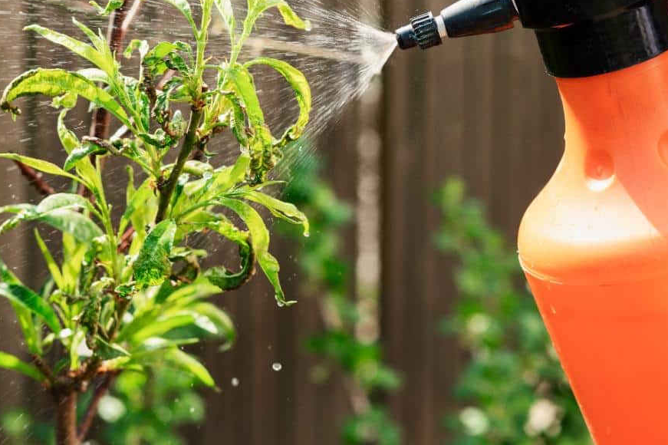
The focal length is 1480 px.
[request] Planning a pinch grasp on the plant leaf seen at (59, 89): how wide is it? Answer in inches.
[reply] 0.6 inches
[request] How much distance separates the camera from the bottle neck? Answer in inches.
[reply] 27.3 inches
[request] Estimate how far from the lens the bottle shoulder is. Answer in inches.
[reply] 26.4 inches
